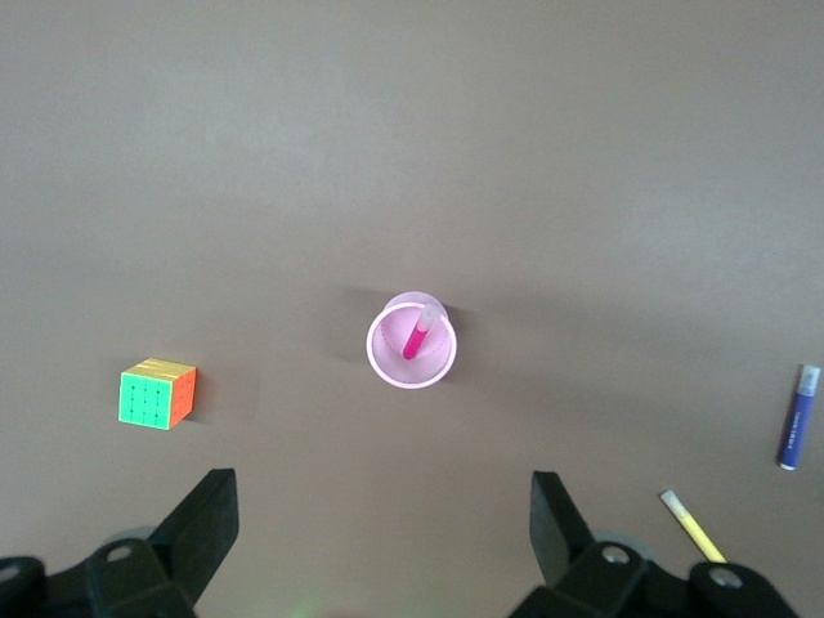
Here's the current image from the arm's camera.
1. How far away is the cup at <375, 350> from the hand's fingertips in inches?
14.3 inches
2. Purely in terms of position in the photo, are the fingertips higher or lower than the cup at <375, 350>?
lower
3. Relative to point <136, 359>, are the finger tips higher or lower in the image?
lower
